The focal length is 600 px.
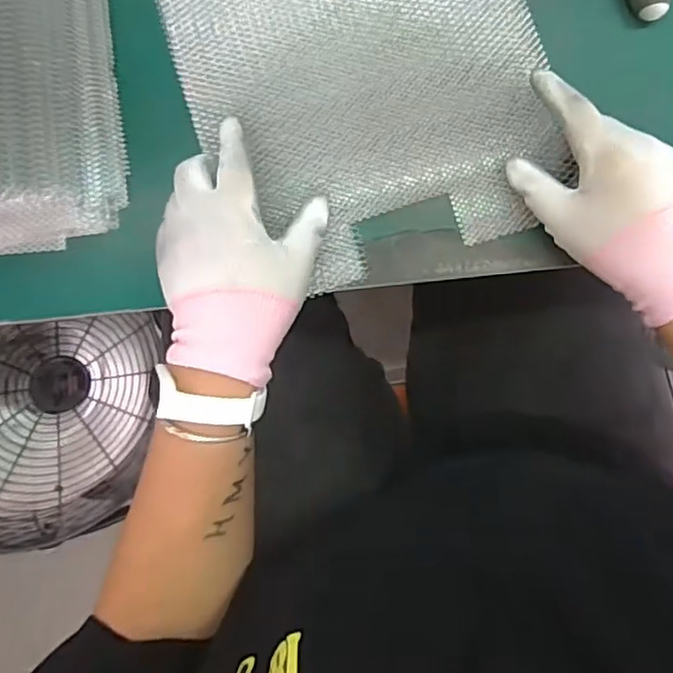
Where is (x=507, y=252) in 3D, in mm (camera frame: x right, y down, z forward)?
(122, -62, 414)

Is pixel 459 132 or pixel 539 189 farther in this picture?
pixel 459 132

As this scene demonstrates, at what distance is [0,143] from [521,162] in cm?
30.8

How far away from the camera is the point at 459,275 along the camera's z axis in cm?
42.2

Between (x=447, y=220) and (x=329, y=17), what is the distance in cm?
17.2

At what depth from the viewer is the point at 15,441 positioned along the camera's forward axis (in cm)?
89.6

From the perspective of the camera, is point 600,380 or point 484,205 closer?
point 484,205

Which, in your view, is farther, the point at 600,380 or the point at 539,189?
the point at 600,380

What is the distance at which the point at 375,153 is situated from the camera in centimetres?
41.7

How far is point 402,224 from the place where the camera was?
1.383 ft

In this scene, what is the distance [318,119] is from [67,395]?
684 millimetres

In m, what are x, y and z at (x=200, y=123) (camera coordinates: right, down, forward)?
(-0.093, -0.148, 0.403)

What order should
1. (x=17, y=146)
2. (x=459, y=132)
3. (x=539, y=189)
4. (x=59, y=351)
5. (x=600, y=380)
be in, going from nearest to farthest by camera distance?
(x=17, y=146) → (x=539, y=189) → (x=459, y=132) → (x=600, y=380) → (x=59, y=351)

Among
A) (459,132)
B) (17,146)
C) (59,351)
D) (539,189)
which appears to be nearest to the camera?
(17,146)

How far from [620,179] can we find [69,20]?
374mm

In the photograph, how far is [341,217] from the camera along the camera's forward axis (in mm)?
421

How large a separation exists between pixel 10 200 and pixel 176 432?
6.23 inches

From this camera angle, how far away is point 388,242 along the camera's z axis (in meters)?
0.423

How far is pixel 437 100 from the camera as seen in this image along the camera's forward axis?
40.7 cm

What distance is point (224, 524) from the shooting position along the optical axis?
39.5cm

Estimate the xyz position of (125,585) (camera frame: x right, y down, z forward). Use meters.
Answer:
(-0.121, 0.140, 0.395)

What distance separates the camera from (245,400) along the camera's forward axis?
0.371 m

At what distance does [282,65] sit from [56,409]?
69.1 centimetres
